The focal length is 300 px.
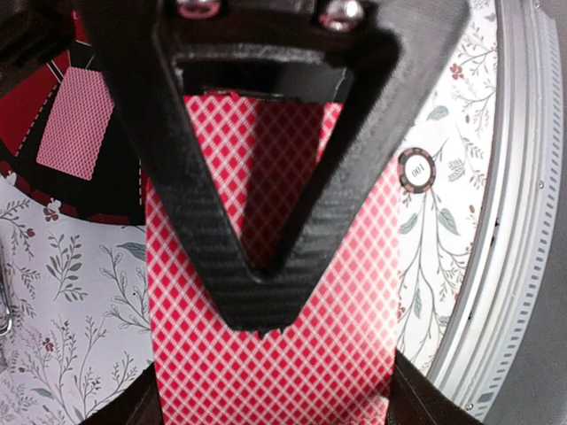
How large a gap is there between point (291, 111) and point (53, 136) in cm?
23.9

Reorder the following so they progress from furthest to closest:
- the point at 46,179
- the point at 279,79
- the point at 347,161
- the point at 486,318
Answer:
the point at 486,318 > the point at 46,179 > the point at 279,79 > the point at 347,161

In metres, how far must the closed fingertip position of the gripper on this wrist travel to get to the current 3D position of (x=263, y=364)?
0.033

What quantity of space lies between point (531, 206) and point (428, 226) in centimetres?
15.4

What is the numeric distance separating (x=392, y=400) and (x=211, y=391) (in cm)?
5.0

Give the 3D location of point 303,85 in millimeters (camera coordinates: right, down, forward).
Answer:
(7, -41, 94)

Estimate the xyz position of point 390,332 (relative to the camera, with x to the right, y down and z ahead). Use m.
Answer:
(0.028, 0.032, 0.069)

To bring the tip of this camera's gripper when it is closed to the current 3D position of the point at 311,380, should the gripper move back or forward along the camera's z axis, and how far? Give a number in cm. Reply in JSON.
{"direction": "back", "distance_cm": 2.7}

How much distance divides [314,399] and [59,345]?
26.8 centimetres

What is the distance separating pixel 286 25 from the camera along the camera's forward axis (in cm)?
4.0

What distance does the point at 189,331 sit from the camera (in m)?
0.062

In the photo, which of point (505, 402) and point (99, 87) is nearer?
point (99, 87)

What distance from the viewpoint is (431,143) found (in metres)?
0.242

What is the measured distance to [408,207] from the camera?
0.241 m

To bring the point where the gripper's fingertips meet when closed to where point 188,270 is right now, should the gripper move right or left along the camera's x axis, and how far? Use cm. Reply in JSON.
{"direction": "left", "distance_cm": 2.0}

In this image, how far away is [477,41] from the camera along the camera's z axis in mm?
247

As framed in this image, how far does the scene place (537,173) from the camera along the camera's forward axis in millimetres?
260

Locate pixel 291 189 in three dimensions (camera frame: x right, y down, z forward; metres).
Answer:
(0.002, -0.004, 0.067)

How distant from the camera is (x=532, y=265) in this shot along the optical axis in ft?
0.864

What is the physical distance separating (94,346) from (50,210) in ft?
0.408

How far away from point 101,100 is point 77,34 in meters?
0.081

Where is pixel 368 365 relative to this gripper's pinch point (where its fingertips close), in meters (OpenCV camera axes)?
(0.022, -0.011, -0.025)

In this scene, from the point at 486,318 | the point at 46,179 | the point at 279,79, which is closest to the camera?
the point at 279,79

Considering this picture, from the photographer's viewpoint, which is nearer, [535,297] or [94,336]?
[94,336]

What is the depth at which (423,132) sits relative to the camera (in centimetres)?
24.1

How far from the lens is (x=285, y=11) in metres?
0.037

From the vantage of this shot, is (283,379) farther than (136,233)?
No
